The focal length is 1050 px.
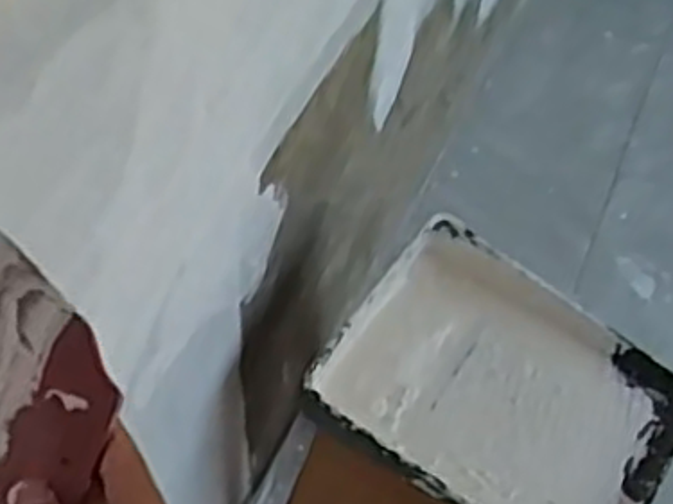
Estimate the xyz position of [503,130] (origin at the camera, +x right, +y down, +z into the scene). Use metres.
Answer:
(0.301, -0.220, 1.891)

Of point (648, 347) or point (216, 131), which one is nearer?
point (216, 131)

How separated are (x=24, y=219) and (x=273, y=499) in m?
0.96

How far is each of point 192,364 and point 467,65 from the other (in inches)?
35.83

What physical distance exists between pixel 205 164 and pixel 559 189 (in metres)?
1.15

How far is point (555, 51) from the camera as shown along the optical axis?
2.00 meters

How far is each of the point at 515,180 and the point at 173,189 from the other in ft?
3.86

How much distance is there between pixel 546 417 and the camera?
107.2cm

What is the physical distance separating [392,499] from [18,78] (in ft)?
2.28

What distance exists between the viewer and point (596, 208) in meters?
1.79

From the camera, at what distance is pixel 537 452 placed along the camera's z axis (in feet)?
3.45

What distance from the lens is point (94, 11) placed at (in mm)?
554

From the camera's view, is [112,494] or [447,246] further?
[447,246]

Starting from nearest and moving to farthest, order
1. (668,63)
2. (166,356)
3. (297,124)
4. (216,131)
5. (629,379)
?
(216,131) → (166,356) → (297,124) → (629,379) → (668,63)

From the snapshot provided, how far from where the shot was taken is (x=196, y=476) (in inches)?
43.17

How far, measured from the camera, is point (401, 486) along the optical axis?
3.440ft

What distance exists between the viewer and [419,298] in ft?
3.67

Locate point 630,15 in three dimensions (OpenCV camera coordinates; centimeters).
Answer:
(58.3, -46.9, 207.0)

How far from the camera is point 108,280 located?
693 millimetres

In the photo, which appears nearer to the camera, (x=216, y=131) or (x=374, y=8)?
(x=216, y=131)

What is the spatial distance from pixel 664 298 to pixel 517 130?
425mm

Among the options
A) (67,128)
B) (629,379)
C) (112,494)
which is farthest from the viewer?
(629,379)

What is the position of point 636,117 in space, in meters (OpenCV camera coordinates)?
(0.550, -0.247, 1.913)
